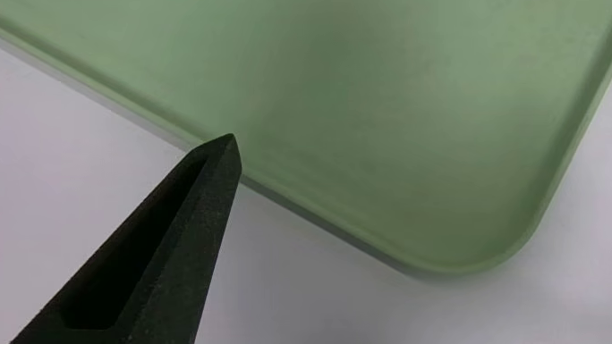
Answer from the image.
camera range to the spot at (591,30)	216 mm
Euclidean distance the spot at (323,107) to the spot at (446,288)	82 mm
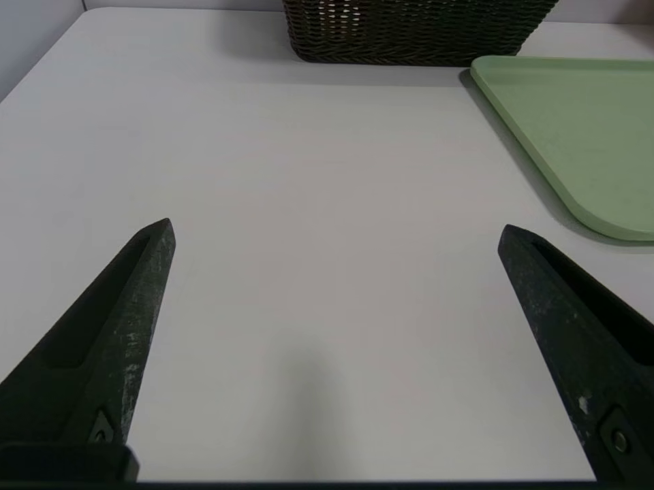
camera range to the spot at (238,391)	191 mm
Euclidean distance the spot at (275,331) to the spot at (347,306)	40 mm
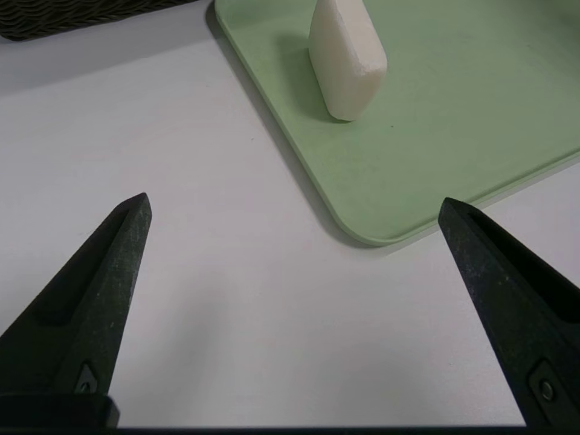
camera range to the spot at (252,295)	244 mm
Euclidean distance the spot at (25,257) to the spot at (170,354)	110 mm
